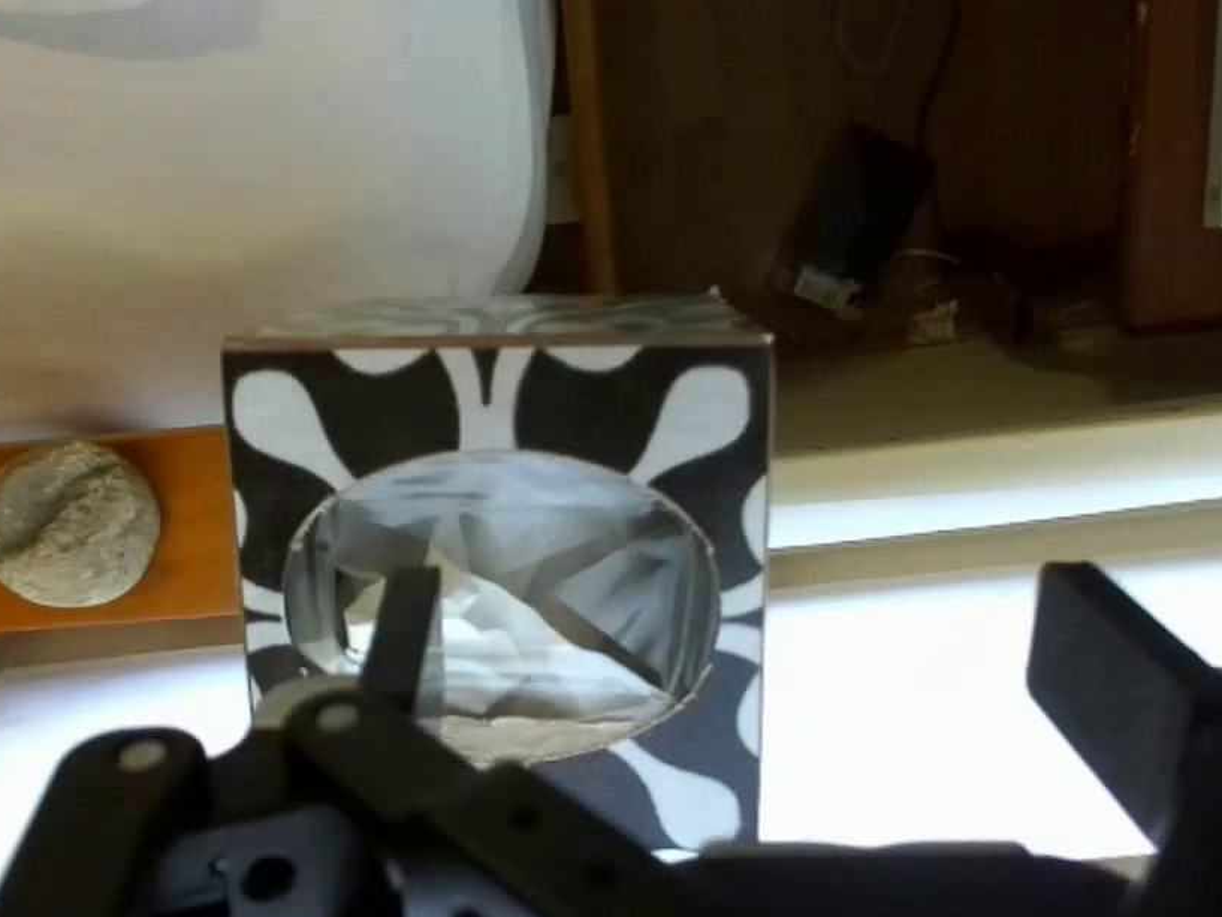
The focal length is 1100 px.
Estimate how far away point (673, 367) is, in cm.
20.9
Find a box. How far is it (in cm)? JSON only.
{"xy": [513, 439], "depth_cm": 21.6}
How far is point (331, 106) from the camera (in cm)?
44.5
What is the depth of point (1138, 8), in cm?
67.8
